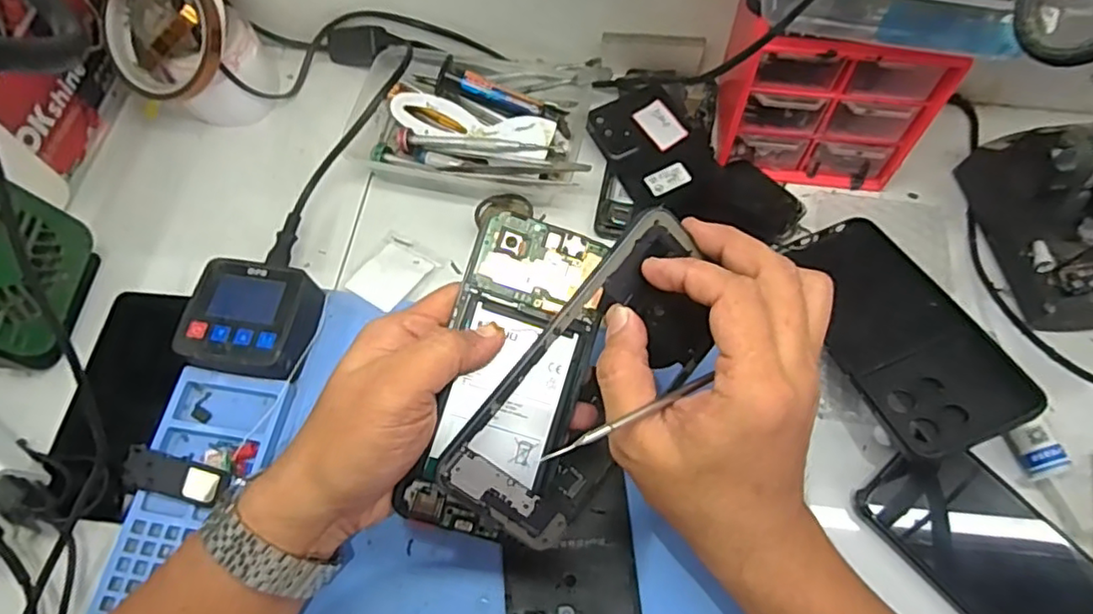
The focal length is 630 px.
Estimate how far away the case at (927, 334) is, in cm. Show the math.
Opposite edges: (794, 243), (992, 440)
Actual size ≈ 17.3 cm
Apparent size = √((992 - 794)² + (440 - 243)²) = 279 px
Depth = focal length · actual size / apparent size = 630 · 17.3 / 279 = 39.1 cm
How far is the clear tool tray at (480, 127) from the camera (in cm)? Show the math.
Opposite edges: (370, 152), (590, 168)
Actual size ≈ 16.5 cm
Apparent size = √((590 - 370)² + (168 - 152)²) = 221 px
Depth = focal length · actual size / apparent size = 630 · 16.5 / 221 = 47.0 cm
